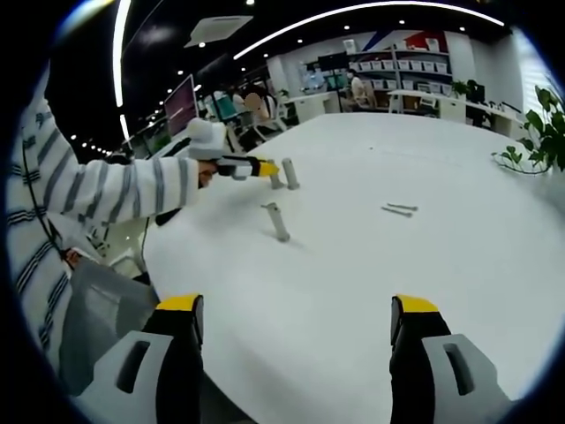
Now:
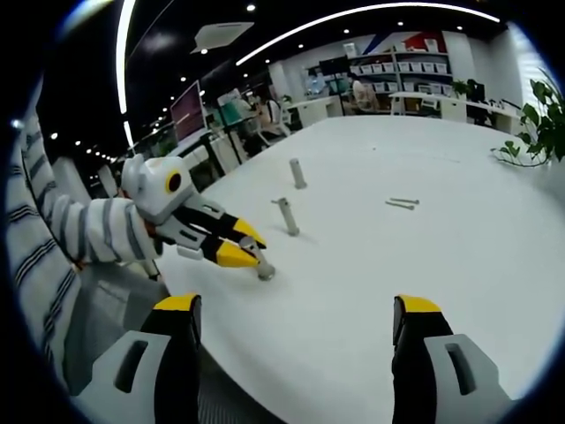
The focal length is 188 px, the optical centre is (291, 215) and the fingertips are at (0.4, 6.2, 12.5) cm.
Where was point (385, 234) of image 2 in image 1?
[380, 243]
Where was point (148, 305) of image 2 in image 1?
[139, 307]
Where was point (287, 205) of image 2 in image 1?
[276, 210]
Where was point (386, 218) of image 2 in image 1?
[382, 225]
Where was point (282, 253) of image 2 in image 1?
[272, 259]
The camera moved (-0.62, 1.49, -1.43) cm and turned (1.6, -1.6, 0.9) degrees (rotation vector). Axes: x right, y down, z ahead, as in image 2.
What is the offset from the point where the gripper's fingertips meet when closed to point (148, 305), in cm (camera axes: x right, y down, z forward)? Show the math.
Same point in image 1: (139, 307)
Lens distortion: too large to triangulate
Depth ≈ 20.6 cm
Right of the camera ≈ -22.5 cm
Down from the camera ≈ 14.1 cm
From the fingertips = (right, down, depth) − fingertips = (-22.5, 14.1, 20.6) − (0.4, 6.2, 12.5) = (-22.9, 7.9, 8.1) cm
Between the fingers? no
